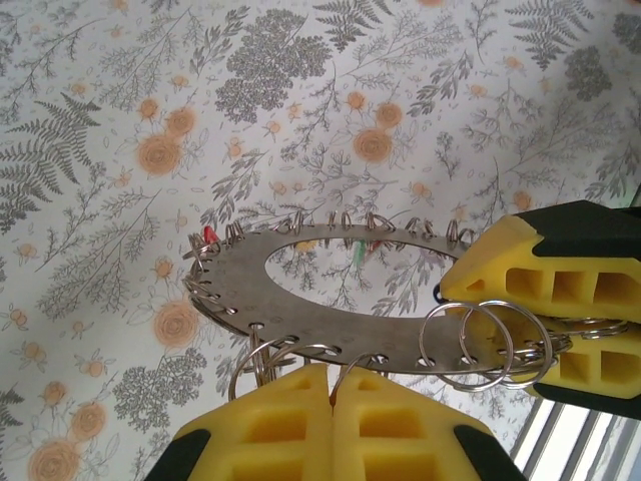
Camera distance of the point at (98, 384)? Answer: Approximately 0.341 m.
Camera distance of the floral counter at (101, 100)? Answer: Approximately 0.414 m.
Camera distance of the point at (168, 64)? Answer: Approximately 0.428 m.
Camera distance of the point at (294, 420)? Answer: Approximately 0.071 m.
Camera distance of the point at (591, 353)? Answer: Approximately 0.119 m.
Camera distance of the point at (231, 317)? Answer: Approximately 0.123 m.
